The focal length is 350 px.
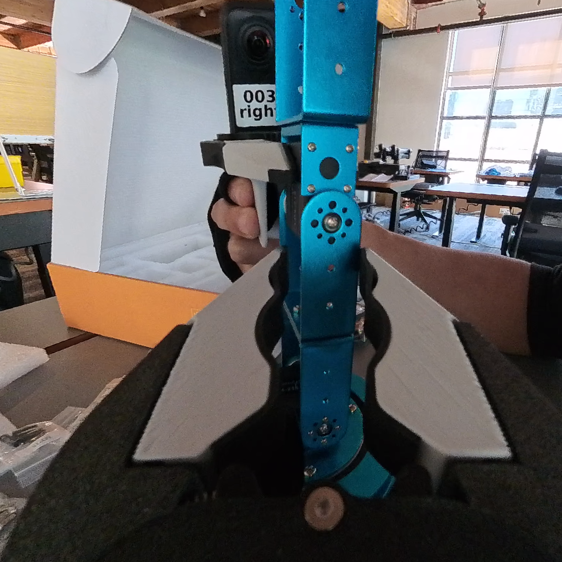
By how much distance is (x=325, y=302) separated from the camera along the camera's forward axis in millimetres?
143

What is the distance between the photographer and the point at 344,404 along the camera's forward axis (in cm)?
16.3

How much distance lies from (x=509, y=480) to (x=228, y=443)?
0.164ft

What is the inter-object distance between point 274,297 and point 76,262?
402 millimetres

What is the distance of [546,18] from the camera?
4.33 m

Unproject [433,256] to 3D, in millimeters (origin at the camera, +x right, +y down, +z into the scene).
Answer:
(167, -26, 351)

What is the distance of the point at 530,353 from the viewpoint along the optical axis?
1.154 ft

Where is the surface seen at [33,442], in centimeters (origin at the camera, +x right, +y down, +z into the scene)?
(-18.2, 12.3, 29.1)

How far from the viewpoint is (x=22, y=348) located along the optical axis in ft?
1.33

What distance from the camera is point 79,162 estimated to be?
0.38 metres

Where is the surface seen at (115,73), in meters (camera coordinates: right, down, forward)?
(-0.133, -0.173, 0.315)

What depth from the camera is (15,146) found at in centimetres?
333.7

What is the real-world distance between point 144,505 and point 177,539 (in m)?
0.01

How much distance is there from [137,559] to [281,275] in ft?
0.28

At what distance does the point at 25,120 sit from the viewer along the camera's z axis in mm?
1097

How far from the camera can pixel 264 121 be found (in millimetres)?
279
